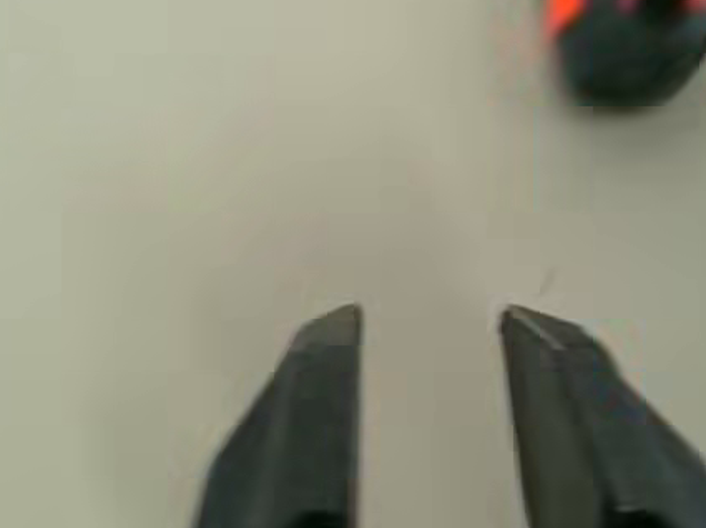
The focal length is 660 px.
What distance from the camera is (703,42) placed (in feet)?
0.47

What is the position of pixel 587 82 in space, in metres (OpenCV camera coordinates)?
(0.053, -0.041, 0.148)

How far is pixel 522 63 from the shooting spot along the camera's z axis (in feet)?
0.53

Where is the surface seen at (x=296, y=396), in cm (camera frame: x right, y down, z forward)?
(-0.6, 1.4, 7.0)

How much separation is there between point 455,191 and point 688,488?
0.10 m

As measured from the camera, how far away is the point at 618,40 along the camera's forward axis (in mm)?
144

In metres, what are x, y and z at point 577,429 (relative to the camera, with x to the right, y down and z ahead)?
(0.023, 0.017, 0.065)

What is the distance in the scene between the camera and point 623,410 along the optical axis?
0.218ft

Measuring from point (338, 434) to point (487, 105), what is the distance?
11.1 centimetres

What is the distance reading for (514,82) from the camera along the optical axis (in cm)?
15.9

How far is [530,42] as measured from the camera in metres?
0.16

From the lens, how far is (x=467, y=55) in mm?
161

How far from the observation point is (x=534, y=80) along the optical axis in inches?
6.26

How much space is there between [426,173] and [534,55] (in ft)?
0.14

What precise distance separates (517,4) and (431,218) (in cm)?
6.5

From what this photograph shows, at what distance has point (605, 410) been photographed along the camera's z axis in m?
0.07
